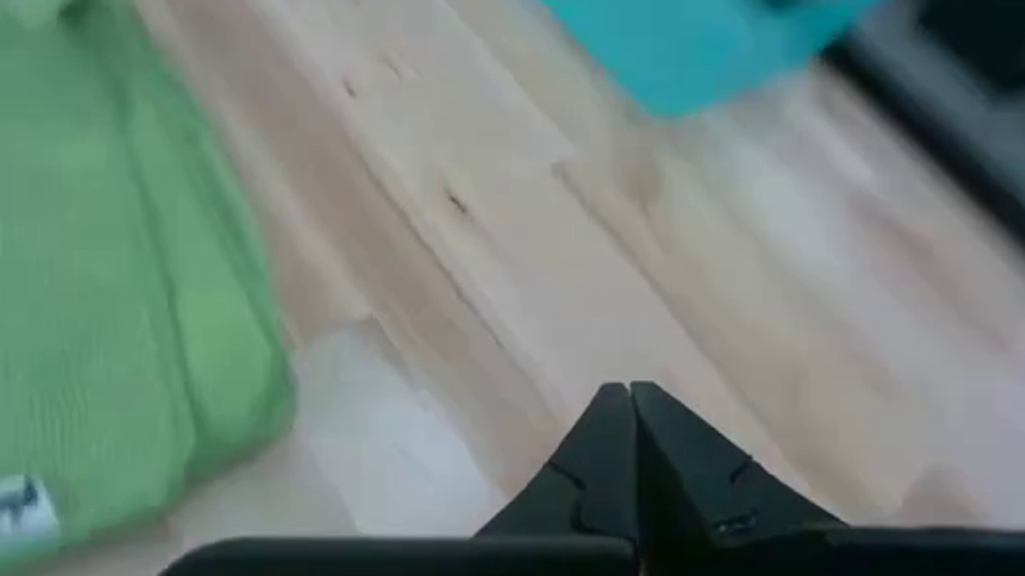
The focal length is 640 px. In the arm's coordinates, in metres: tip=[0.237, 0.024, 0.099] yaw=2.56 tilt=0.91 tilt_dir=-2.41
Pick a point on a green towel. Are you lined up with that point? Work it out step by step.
Green towel: pixel (114, 385)
Spot straight below the gripper: (476, 523)
Gap right in the image ≈ -0.119 m
Gap up in the image ≈ 0.035 m
Image right, in the arm's axes = (cos(yaw), sin(yaw)) = (cos(2.56), sin(2.56)) = (-0.836, 0.549)
Image up, in the arm's axes = (-sin(yaw), cos(yaw)) = (-0.549, -0.836)
Move = gap right · image right + gap up · image up = -0.119 · (-0.836, 0.549) + 0.035 · (-0.549, -0.836) = (0.080, -0.095) m
New position = tip + move = (0.237, 0.024) + (0.080, -0.095) = (0.317, -0.071) m
Length of the move = √(0.080² + (-0.095)²) = 0.124 m
Lined up (within 0.02 m)? 0.124 ≥ 0.02, so no
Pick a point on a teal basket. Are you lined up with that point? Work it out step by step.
Teal basket: pixel (699, 18)
Spot straight below the gripper: (476, 523)
Gap right in the image ≈ 0.085 m
Gap up in the image ≈ 0.233 m
Image right, in the arm's axes = (cos(yaw), sin(yaw)) = (cos(2.56), sin(2.56)) = (-0.836, 0.549)
Image up, in the arm's axes = (-sin(yaw), cos(yaw)) = (-0.549, -0.836)
Move = gap right · image right + gap up · image up = 0.085 · (-0.836, 0.549) + 0.233 · (-0.549, -0.836) = (-0.199, -0.148) m
New position = tip + move = (0.237, 0.024) + (-0.199, -0.148) = (0.038, -0.124) m
Length of the move = √((-0.199)² + (-0.148)²) = 0.248 m
Lined up (within 0.02 m)? 0.248 ≥ 0.02, so no
